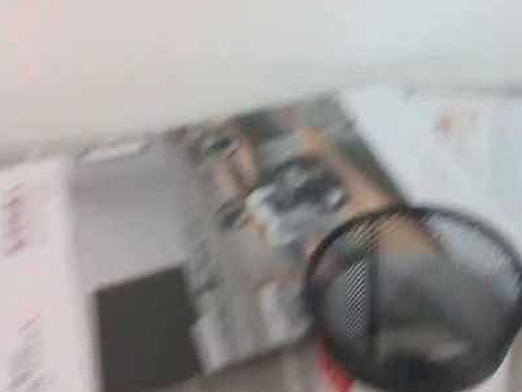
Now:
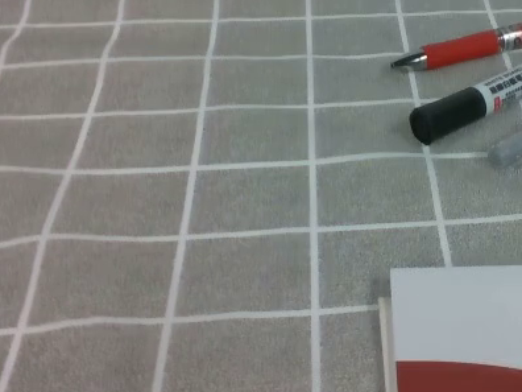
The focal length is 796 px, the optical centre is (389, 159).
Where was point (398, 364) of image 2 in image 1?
out of view
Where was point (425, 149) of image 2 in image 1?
out of view
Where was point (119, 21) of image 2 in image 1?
out of view
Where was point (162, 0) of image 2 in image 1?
out of view
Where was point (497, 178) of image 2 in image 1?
out of view
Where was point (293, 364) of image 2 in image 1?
out of view
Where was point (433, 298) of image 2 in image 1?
out of view
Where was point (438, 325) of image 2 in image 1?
out of view
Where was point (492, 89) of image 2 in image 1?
out of view
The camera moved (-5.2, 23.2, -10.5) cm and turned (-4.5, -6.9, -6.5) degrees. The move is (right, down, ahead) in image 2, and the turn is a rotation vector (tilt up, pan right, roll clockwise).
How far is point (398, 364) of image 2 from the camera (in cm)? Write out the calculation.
Same point in image 1: out of view, so can't triangulate
Estimated depth ≈ 25.5 cm
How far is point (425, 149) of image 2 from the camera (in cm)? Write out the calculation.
Same point in image 1: out of view, so can't triangulate
Estimated depth ≈ 34.0 cm
